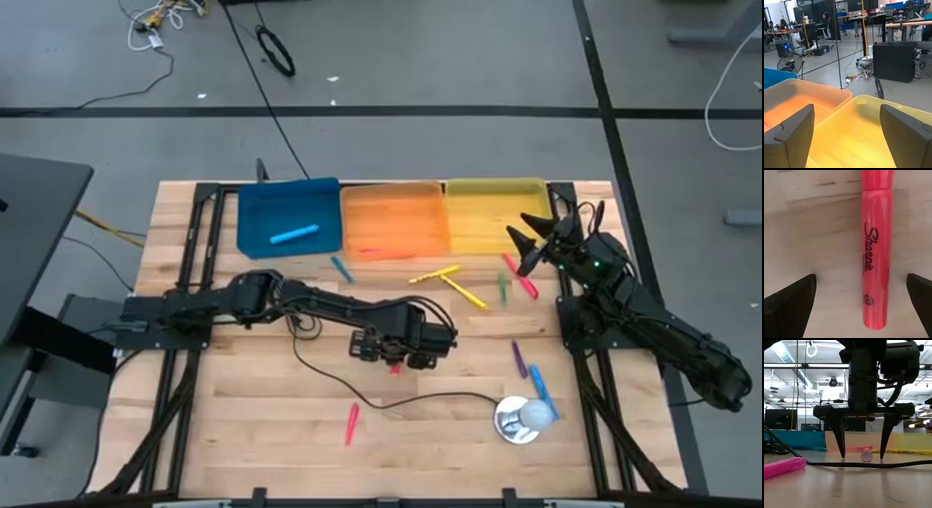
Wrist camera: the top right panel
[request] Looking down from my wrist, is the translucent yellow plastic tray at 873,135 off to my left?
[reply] Nope
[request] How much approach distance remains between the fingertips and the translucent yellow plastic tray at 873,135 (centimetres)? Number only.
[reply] 15.9
